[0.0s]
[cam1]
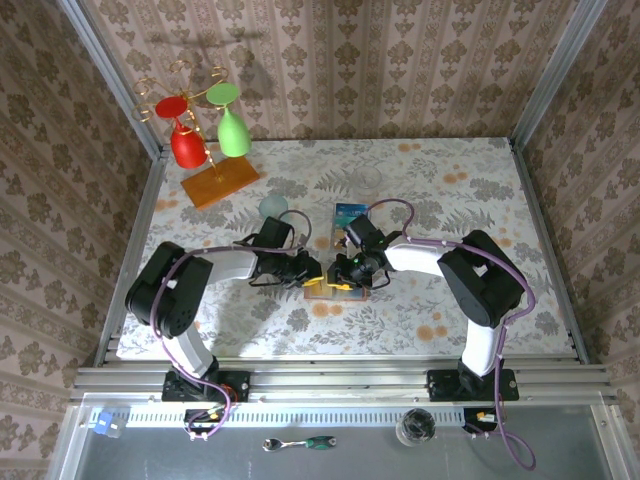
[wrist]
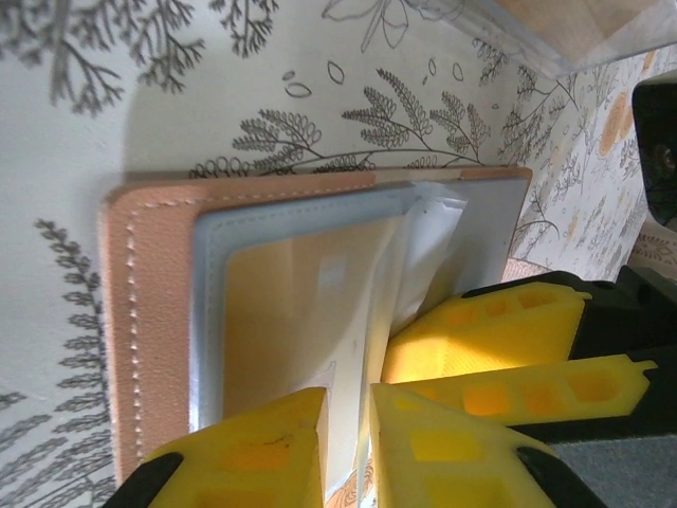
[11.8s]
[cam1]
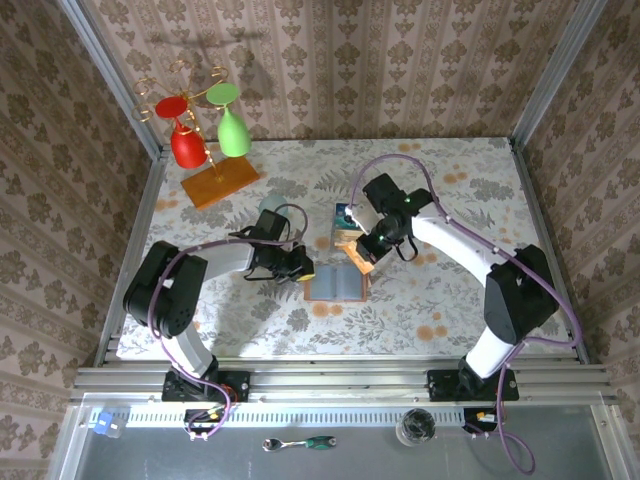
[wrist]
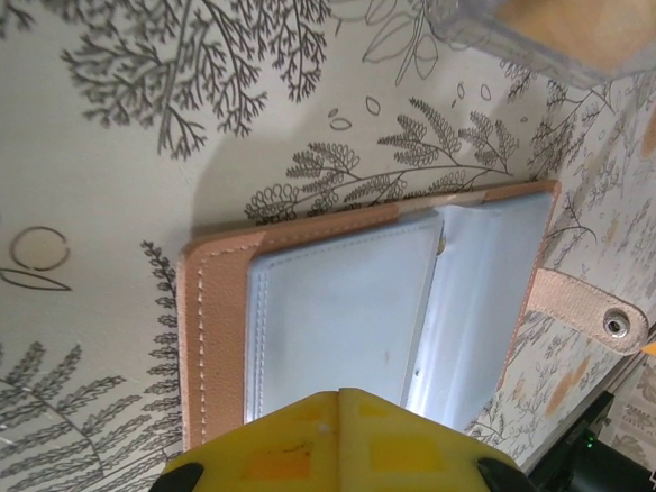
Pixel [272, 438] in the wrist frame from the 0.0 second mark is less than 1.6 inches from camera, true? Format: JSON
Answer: {"answer": false}
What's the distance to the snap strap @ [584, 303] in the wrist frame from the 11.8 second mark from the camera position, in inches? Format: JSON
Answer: {"answer_in": 7}
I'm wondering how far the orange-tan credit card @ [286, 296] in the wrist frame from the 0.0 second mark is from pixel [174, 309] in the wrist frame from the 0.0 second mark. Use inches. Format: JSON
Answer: {"answer_in": 1}
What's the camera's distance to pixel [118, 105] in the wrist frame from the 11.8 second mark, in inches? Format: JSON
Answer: {"answer_in": 3}
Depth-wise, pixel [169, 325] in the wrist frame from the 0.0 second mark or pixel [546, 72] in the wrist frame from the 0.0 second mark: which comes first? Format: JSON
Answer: {"answer": "pixel [169, 325] in the wrist frame from the 0.0 second mark"}
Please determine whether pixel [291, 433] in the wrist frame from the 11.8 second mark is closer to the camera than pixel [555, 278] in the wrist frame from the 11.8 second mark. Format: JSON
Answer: {"answer": true}
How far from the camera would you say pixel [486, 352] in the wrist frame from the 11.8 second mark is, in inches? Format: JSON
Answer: {"answer_in": 7}
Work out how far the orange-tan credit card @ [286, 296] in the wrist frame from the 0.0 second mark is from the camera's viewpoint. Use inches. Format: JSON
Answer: {"answer_in": 4}
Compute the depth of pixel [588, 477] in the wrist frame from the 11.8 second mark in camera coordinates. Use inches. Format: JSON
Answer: {"answer_in": 16}
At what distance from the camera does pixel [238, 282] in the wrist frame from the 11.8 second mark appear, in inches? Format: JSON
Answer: {"answer_in": 3}
